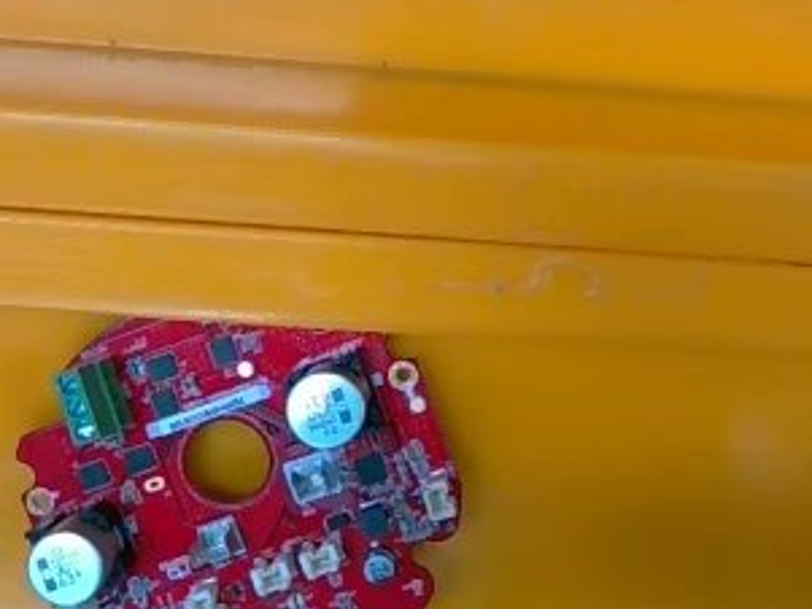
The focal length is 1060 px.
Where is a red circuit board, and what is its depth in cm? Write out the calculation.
Location: (368, 510)
Opposite edges: (28, 509), (457, 509)
Size in pixels = 457 − 28 = 429 px
True size ≈ 9.5 cm
Depth = focal length × true size / size in pixels = 1060 × 9.5 / 429 = 23.5 cm
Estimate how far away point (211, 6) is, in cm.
21.2
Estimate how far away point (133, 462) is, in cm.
22.9
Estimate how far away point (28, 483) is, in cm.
23.7
